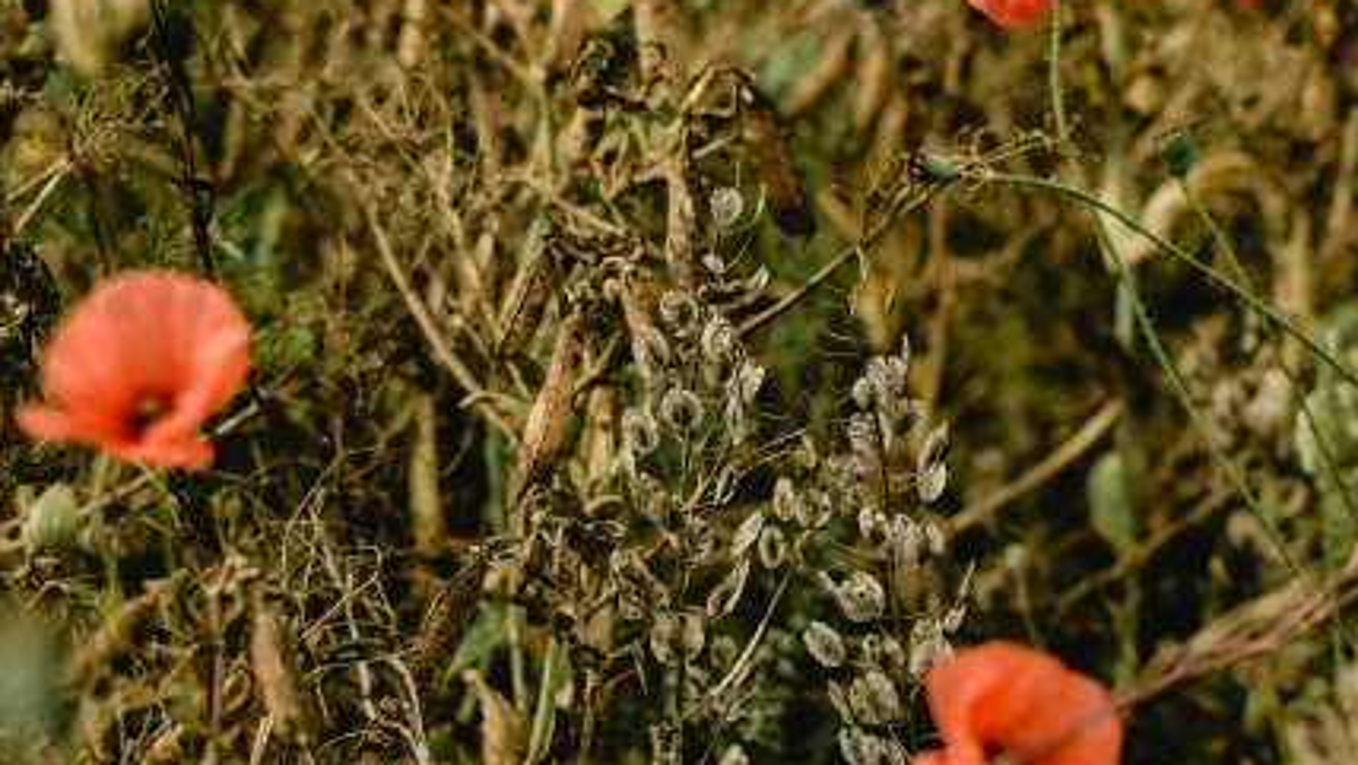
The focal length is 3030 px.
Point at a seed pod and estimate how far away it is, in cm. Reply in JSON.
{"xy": [550, 411], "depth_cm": 72.7}
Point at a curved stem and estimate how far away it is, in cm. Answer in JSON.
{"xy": [1283, 328], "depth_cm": 71.4}
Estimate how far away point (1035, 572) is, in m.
0.99
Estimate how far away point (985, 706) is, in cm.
64.1
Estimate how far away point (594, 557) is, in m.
0.74
